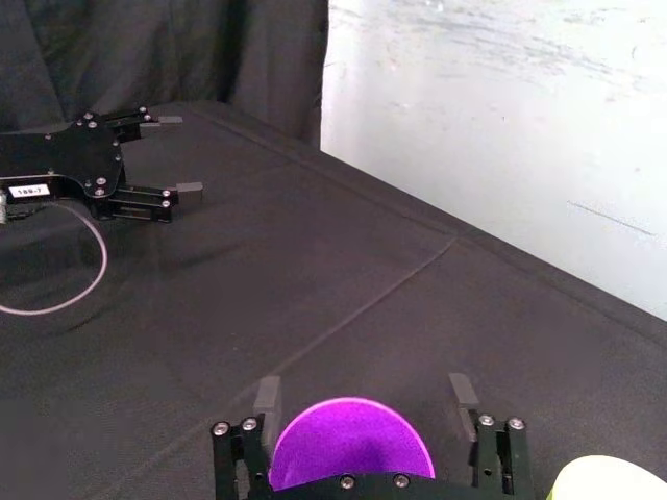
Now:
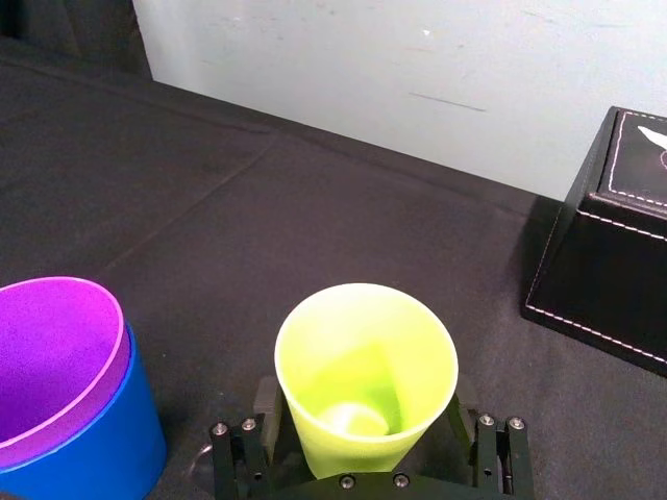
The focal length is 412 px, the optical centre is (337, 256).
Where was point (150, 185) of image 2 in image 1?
[346, 267]
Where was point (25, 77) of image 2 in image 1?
[238, 142]
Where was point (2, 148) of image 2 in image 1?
[225, 207]
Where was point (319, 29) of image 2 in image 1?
[487, 129]
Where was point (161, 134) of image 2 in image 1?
[350, 216]
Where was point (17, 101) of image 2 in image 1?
[233, 164]
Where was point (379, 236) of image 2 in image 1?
[564, 367]
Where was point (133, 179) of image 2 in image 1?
[331, 257]
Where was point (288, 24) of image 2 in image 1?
[456, 119]
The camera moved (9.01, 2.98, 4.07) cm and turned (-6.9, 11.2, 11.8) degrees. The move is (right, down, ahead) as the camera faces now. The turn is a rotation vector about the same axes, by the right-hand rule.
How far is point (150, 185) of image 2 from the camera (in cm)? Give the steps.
Match in image 1: (346, 267)
Lens distortion: small
Corrected for the turn = (346, 267) rotated by (6.9, -11.2, -11.8) degrees = (262, 224)
Parallax in x = 262 - 150 = 112 px
Pixels from centre = 262 - 337 = -75 px
Depth = (focal length * move right - pixels from centre * move ahead) / parallax = (412 * 9.01 - (-75) * 4.07) / 112 = (3712.12 - (-305.25)) / 112 = 4017.37 / 112 = 35.9 cm
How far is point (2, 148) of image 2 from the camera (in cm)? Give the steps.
Match in image 1: (225, 207)
Lens distortion: small
Corrected for the turn = (225, 207) rotated by (6.9, -11.2, -11.8) degrees = (116, 185)
Parallax in x = 116 - 2 = 114 px
Pixels from centre = 116 - 337 = -221 px
Depth = (focal length * move right - pixels from centre * move ahead) / parallax = (412 * 9.01 - (-221) * 4.07) / 114 = (3712.12 - (-899.47)) / 114 = 4611.59 / 114 = 40.5 cm
